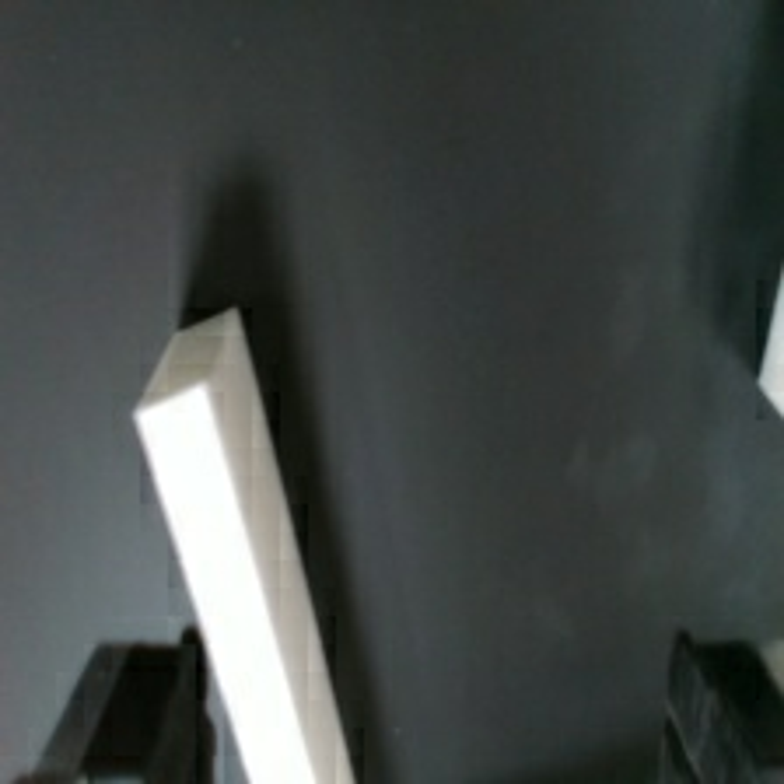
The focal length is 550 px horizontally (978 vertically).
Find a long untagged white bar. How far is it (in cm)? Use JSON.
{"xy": [201, 428], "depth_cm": 14.7}
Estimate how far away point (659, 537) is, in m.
0.190
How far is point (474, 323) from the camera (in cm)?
17.0
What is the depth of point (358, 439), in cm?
18.1
